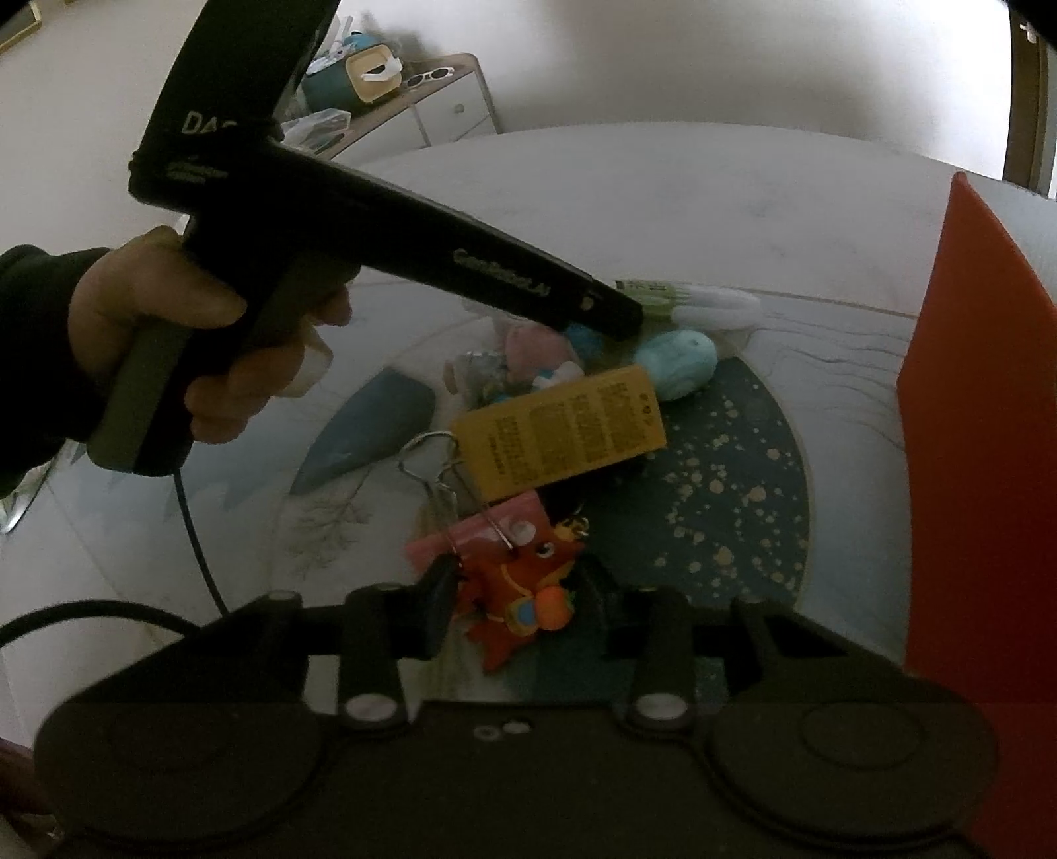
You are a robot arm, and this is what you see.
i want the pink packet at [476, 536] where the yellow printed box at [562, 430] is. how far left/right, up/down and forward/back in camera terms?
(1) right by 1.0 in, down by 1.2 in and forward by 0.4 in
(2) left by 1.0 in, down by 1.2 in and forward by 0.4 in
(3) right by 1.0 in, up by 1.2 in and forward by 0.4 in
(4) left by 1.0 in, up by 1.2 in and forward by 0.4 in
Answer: 3
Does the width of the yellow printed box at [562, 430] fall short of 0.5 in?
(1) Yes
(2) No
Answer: 2
